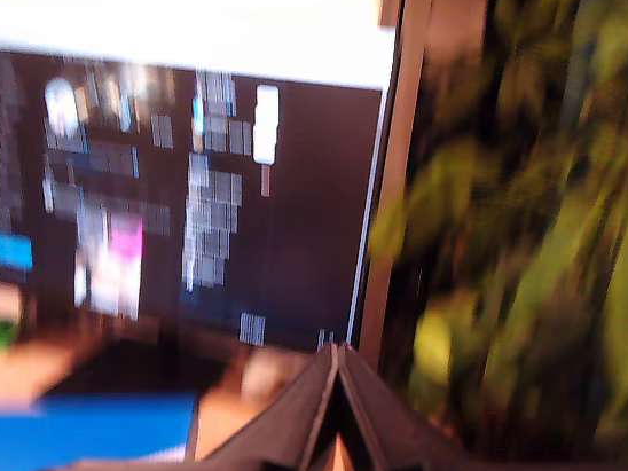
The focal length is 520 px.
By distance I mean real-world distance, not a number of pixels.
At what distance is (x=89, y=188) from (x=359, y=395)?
0.540m

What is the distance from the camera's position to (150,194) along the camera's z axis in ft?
1.807

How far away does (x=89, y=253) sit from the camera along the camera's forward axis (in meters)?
0.588

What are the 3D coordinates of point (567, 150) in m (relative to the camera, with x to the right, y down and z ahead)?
(0.218, -0.073, 0.445)

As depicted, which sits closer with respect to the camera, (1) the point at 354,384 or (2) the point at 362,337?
(1) the point at 354,384

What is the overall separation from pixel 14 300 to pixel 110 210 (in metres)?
0.265

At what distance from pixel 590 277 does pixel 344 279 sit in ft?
0.699

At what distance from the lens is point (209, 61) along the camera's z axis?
1.666 ft

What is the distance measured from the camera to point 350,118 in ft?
1.557

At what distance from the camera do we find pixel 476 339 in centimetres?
47.1

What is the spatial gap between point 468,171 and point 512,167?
3.9 cm

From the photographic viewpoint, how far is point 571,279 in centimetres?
42.5

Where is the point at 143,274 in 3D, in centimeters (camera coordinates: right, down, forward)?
(-18.5, 4.3, 57.3)

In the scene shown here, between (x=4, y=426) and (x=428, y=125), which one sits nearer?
(x=4, y=426)

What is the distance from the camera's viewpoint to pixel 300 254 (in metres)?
0.514

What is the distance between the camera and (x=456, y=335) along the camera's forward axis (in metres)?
0.479

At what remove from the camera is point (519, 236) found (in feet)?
1.508

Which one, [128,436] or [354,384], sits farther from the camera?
[128,436]

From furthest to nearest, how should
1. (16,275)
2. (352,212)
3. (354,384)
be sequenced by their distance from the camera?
1. (16,275)
2. (352,212)
3. (354,384)

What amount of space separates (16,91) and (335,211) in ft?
1.230

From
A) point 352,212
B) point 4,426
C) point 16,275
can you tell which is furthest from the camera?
point 16,275

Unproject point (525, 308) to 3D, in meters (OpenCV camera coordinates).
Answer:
(0.183, 0.064, 0.446)

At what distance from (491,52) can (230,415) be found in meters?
0.465
